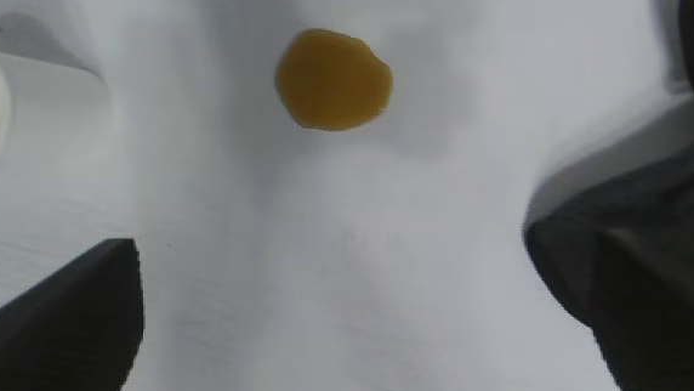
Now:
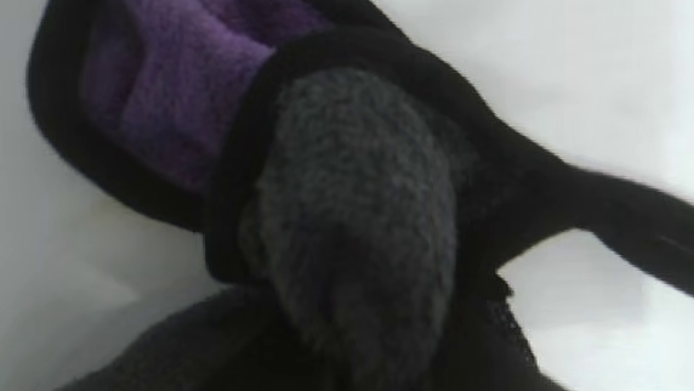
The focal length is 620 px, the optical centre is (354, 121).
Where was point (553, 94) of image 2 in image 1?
out of view
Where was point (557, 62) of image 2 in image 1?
out of view
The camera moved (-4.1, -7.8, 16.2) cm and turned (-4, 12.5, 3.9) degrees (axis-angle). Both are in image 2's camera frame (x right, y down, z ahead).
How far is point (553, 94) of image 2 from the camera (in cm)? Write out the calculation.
Match in image 1: out of view, so can't triangulate
Estimated depth ≈ 13.4 cm
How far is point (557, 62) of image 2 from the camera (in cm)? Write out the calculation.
Match in image 1: out of view, so can't triangulate
Estimated depth ≈ 13.4 cm
